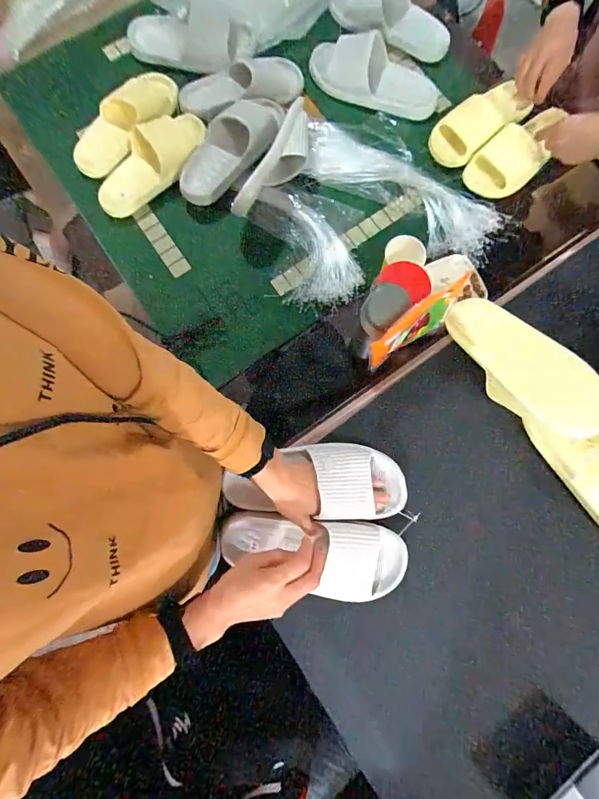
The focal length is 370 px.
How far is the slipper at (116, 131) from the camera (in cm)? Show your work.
Opposite edges: (76, 165), (170, 77)
Actual size parallel to the image plane ≈ 26.2 cm
Size in pixels = √((170 − 76)² + (165 − 77)²) = 129 px
Depth = focal length × actual size / size in pixels = 370 × 26.2 / 129 = 75.1 cm
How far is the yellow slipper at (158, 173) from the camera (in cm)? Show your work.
Opposite edges: (183, 113), (115, 218)
Actual size parallel to the image plane ≈ 25.0 cm
Size in pixels = √((183 − 115)² + (218 − 113)²) = 125 px
Depth = focal length × actual size / size in pixels = 370 × 25.0 / 125 = 74.0 cm
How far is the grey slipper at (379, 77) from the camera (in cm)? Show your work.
Opposite edges: (310, 56), (440, 92)
Actual size parallel to the image plane ≈ 28.9 cm
Size in pixels = √((440 − 310)² + (92 − 56)²) = 135 px
Depth = focal length × actual size / size in pixels = 370 × 28.9 / 135 = 79.2 cm
